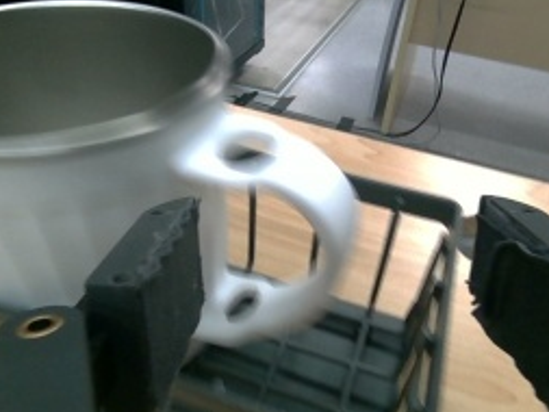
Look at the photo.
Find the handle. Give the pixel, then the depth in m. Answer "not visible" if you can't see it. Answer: [285, 228], 0.29 m
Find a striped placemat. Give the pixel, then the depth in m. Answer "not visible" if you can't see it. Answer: not visible
